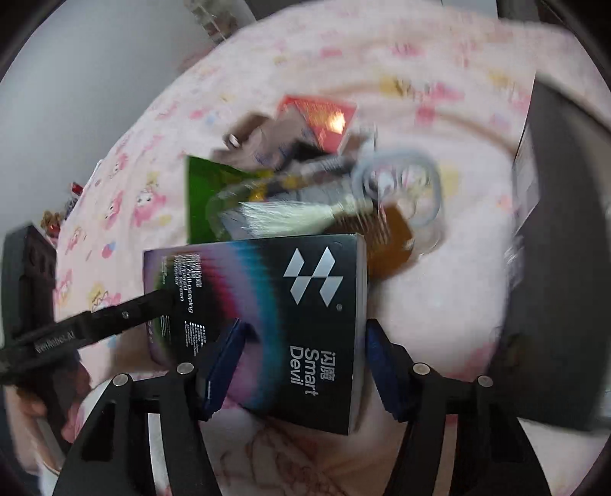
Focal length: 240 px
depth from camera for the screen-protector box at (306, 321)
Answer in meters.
Maybe 0.102 metres.
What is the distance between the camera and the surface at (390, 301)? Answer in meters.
Looks like 0.134 metres.
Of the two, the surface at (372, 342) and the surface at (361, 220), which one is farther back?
The surface at (361, 220), by depth.
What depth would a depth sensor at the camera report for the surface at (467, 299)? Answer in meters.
It's roughly 0.118 metres from the lens.
